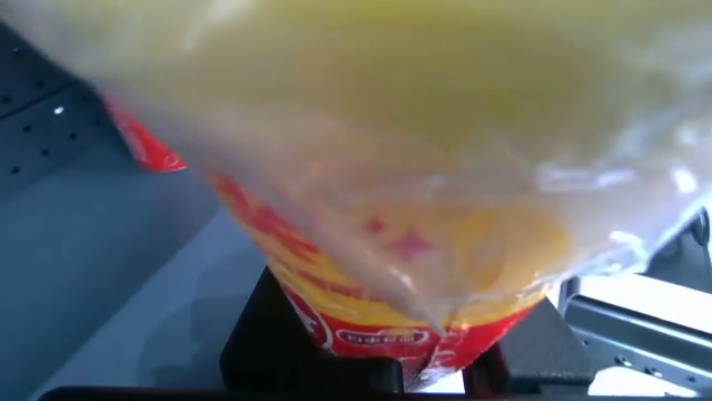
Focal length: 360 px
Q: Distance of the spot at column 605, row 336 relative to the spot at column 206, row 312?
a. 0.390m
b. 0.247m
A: a
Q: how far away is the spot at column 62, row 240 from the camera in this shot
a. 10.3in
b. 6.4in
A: a
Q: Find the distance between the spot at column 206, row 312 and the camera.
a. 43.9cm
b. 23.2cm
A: b
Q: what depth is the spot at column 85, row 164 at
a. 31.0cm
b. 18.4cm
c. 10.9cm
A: a
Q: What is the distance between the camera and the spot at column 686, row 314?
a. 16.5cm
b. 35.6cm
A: b
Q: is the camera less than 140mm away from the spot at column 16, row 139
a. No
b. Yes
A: a
